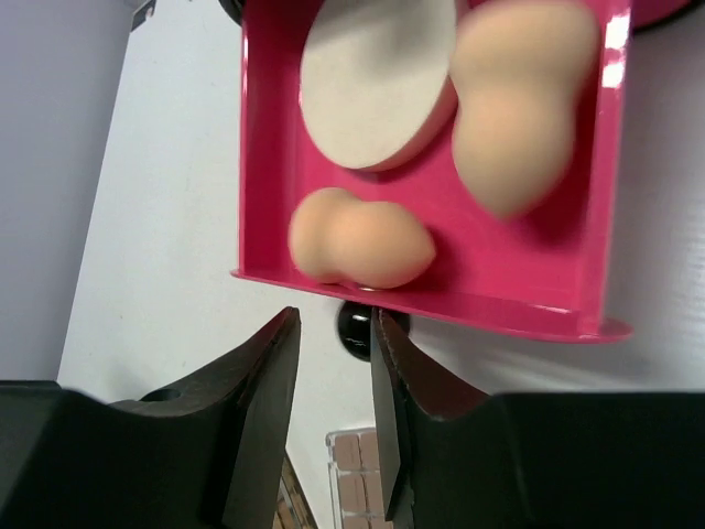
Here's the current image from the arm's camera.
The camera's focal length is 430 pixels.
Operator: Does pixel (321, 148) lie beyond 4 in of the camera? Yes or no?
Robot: yes
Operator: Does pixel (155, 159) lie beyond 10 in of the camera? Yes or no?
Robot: yes
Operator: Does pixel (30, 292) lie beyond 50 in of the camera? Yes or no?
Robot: no
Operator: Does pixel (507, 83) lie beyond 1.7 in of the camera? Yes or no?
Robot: yes
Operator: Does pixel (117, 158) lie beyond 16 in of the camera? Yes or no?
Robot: yes
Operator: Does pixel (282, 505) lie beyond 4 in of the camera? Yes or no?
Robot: yes
